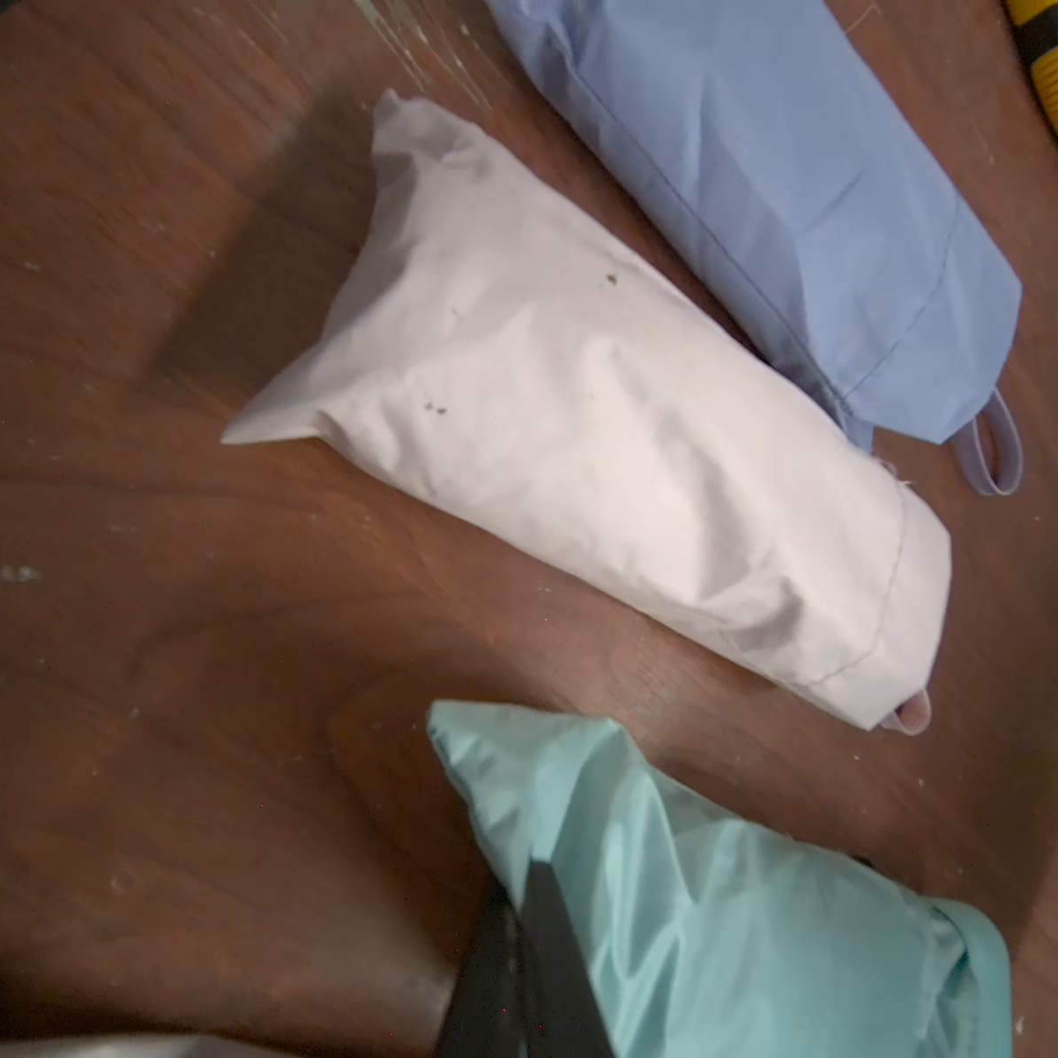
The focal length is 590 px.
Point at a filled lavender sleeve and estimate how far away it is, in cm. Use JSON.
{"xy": [791, 182], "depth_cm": 15.1}
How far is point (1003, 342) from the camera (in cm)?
18.1
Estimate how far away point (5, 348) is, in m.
0.114
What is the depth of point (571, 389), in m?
0.119
